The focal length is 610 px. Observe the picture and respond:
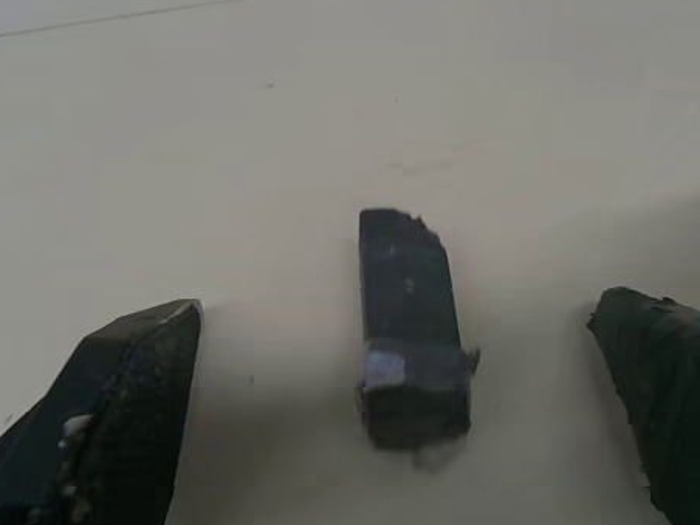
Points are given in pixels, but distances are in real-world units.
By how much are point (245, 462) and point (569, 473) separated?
0.164 feet

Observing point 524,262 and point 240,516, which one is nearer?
point 240,516

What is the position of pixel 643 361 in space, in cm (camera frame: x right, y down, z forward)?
(4.1, 1.4, 8.5)

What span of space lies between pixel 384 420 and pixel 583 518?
3.3 cm

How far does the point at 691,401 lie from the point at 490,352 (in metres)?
0.038

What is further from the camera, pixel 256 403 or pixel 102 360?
pixel 256 403

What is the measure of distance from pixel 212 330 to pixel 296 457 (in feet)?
0.091

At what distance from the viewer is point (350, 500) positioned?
92mm

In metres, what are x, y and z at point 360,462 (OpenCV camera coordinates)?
(0.002, 0.031, 0.096)

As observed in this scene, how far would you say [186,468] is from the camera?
0.094 metres

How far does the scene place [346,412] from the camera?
0.329ft

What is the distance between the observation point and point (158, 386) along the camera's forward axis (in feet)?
0.267

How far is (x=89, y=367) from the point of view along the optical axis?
71mm

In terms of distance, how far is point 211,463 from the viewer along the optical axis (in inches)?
3.72

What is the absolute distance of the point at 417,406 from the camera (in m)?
0.089

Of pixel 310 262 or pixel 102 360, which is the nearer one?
pixel 102 360

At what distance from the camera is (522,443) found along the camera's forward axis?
9.7 cm

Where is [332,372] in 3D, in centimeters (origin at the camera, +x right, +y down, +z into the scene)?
(-0.3, 1.9, 10.4)

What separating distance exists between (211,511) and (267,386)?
0.071 ft

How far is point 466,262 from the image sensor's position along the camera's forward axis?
4.63 inches

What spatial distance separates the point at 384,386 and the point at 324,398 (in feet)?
0.061
